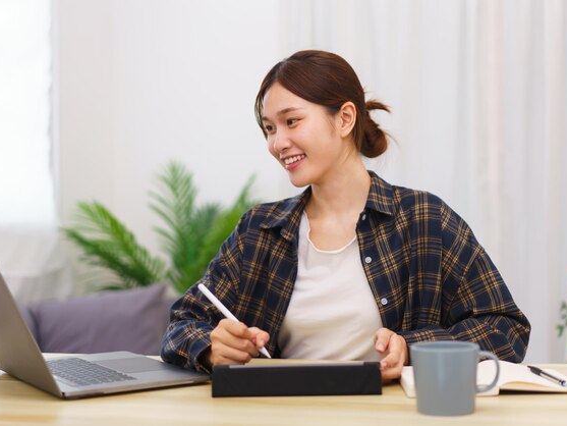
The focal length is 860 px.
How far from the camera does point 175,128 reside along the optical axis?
3.99m

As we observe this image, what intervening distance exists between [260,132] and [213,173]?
29cm

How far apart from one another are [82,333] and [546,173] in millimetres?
1931

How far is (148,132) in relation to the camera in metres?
4.02

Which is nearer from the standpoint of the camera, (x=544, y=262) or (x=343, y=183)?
(x=343, y=183)

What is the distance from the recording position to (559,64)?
3460mm

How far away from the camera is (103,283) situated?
391 centimetres

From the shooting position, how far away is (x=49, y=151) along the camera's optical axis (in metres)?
3.57

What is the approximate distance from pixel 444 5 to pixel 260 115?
179 centimetres

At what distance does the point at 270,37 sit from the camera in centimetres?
386

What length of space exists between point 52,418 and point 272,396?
1.10ft

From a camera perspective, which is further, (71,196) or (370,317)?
(71,196)

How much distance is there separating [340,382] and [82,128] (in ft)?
9.20

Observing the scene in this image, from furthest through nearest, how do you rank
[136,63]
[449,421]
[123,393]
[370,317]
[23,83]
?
[136,63] > [23,83] > [370,317] > [123,393] > [449,421]

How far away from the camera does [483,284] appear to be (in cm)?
178

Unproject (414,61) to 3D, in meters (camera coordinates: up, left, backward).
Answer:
(0.63, -0.55, -3.58)

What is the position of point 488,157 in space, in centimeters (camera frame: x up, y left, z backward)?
(23, -83, -350)

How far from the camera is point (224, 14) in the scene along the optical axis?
3.92 metres

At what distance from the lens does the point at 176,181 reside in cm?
378

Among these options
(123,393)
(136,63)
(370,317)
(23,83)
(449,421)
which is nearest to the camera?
(449,421)

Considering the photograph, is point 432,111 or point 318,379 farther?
point 432,111

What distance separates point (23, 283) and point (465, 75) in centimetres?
199

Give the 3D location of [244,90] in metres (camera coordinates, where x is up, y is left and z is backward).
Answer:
(0.55, 0.17, -3.90)
